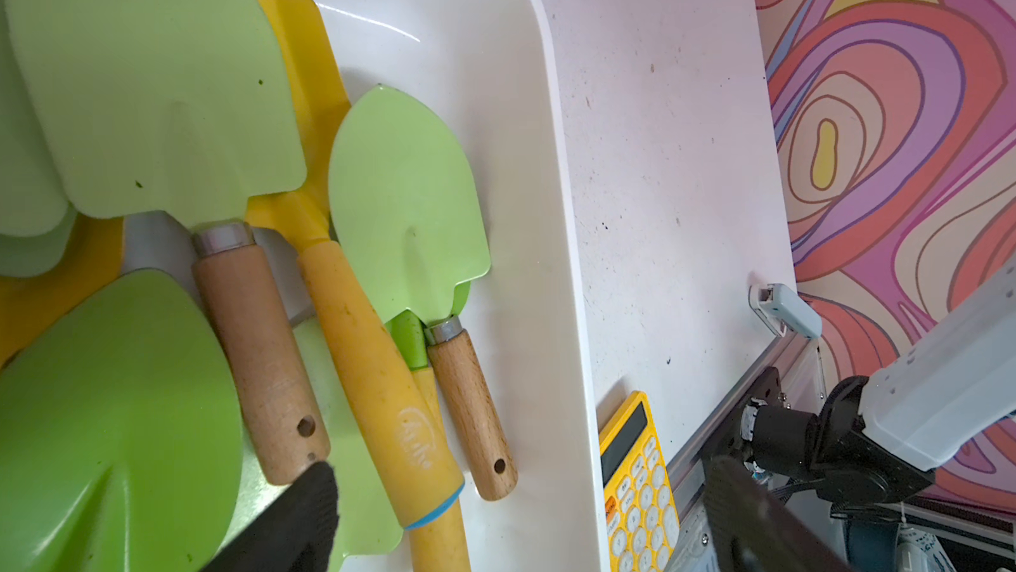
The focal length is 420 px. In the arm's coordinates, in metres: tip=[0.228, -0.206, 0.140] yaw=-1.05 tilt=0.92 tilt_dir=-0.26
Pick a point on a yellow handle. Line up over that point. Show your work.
Yellow handle: at (407, 446)
Spot straight below the gripper: (388, 425)
Offset right in the picture: about 0.005 m
Offset up in the picture: about -0.006 m
Picture right, in the arm's axes = (cos(yaw), sin(yaw)) = (cos(-1.05), sin(-1.05)) = (0.498, -0.867)
Picture up, in the arm's axes = (-sin(yaw), cos(yaw)) = (0.867, 0.498)
Move = offset right * picture right + offset up * picture up = 0.005 * (0.498, -0.867) + (-0.006) * (0.867, 0.498) = (-0.003, -0.007) m
Goal = tip + move = (0.228, -0.206) + (-0.003, -0.007) = (0.225, -0.213) m
Length of the move = sqrt((-0.003)^2 + (-0.007)^2) = 0.008 m
Lined up already (within 0.02 m)? 0.008 < 0.02, so yes
